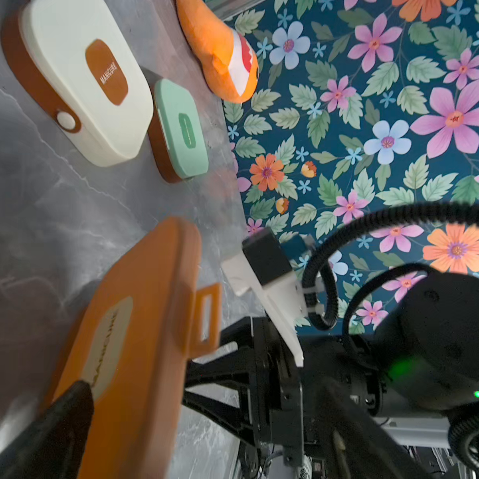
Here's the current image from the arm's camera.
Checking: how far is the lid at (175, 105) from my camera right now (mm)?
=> 325
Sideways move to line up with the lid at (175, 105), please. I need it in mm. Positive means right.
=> -41
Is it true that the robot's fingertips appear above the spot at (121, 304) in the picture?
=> no
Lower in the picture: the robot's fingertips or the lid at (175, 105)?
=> the robot's fingertips
